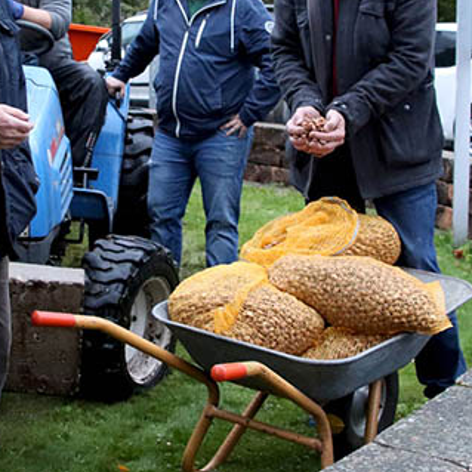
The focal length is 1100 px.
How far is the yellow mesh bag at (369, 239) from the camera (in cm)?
382.6
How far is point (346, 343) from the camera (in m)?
3.371
